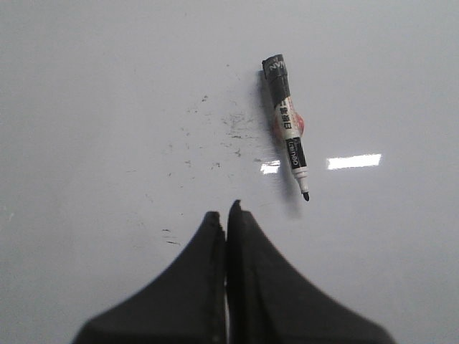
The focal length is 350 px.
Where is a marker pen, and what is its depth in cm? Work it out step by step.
Location: (275, 69)
Opposite edges: (271, 56), (305, 199)
Apparent span = sqrt((305 - 271)^2 + (199 - 56)^2) = 147 px
Real span: about 13.7 cm
Distance from the camera = focal length * real span / apparent span = 350 * 13.7 / 147 = 32.6 cm
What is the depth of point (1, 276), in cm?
35.2
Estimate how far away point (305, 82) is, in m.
0.354
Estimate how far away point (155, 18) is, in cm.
36.7
